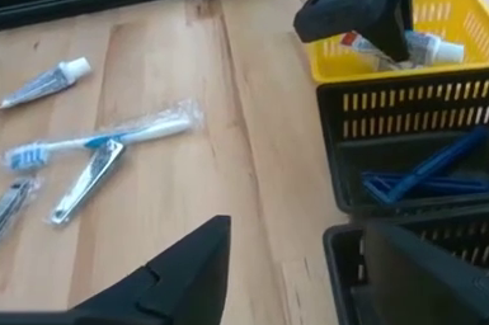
<question>Which is closer to the gripper's fingertips, the black basket seen at <395, 118> or the yellow basket seen at <452, 13>? Reply in plain English.</question>
<answer>The answer is the black basket.</answer>
